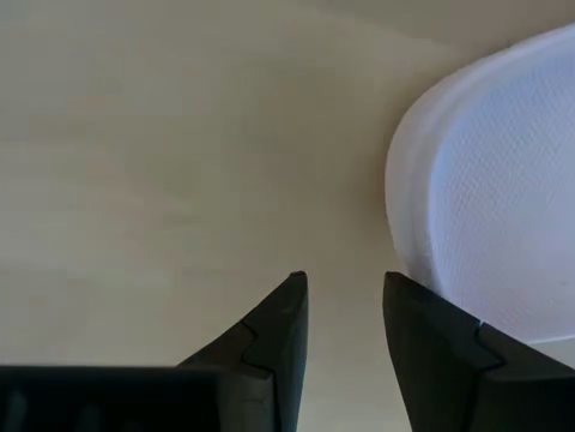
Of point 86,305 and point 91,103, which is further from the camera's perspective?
point 86,305

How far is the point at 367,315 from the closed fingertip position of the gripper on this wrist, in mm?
31

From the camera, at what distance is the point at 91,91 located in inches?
4.38

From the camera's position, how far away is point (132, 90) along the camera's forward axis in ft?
0.36

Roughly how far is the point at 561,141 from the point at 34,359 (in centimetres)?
19.2

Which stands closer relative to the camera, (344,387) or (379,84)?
(379,84)

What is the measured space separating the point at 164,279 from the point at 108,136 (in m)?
0.05

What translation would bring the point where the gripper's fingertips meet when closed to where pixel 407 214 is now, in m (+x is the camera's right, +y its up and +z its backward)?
(0.024, 0.021, -0.011)

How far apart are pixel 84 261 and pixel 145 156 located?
42 millimetres

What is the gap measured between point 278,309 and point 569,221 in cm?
10.7

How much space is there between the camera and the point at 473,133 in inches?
4.55

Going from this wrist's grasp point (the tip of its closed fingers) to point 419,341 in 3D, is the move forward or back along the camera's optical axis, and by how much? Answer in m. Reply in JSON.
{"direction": "back", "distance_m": 0.036}

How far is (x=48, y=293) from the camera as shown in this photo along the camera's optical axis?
0.13 metres

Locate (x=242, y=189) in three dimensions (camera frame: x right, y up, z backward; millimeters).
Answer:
(-14, 8, -120)

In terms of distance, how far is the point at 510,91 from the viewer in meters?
0.11

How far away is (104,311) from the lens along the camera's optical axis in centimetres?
13.4

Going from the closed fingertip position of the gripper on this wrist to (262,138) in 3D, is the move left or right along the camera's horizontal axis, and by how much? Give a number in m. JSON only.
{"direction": "left", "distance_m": 0.021}

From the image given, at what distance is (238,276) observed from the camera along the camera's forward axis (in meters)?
0.13

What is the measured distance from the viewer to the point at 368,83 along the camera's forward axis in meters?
0.11

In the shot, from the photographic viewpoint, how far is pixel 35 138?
4.55 inches

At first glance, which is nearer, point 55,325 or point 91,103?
point 91,103

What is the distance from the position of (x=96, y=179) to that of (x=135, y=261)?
0.03m

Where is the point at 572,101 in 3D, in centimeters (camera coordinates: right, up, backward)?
(8.5, 3.4, -11.3)

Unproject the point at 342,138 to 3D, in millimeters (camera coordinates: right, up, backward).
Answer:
(16, 23, -114)

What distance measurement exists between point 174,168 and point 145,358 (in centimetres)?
7.1
